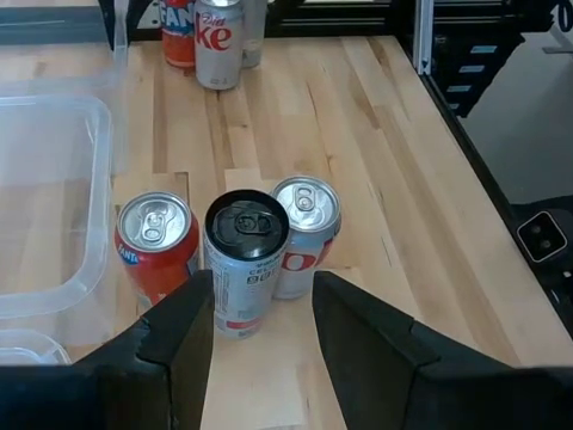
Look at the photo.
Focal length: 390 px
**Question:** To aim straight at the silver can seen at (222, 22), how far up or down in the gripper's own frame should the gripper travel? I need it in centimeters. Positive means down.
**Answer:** -12.1

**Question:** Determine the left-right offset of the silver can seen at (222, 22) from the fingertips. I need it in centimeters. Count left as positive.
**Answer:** 2.1

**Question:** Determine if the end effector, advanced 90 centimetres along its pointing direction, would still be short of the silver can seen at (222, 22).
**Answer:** No

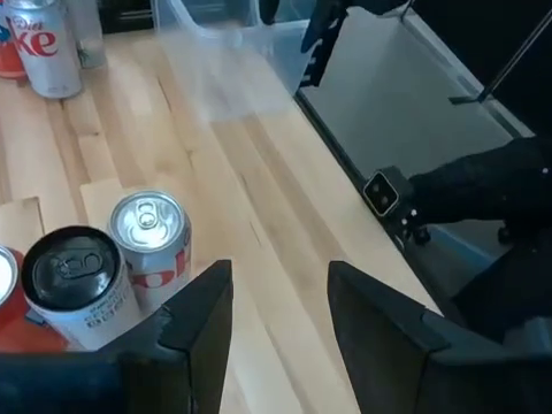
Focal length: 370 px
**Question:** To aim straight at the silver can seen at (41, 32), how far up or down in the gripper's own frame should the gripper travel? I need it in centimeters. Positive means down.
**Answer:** -10.2

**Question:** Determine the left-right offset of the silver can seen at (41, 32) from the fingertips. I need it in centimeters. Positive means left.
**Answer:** 24.2

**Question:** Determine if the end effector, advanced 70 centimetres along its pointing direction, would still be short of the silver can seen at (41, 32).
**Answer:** No

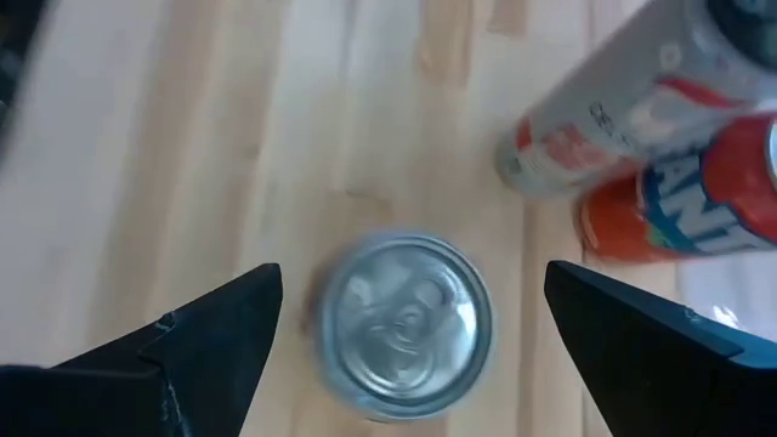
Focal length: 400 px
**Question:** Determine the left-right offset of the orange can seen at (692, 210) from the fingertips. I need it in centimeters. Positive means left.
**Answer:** -13.5

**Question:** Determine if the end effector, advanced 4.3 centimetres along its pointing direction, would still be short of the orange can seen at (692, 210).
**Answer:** Yes

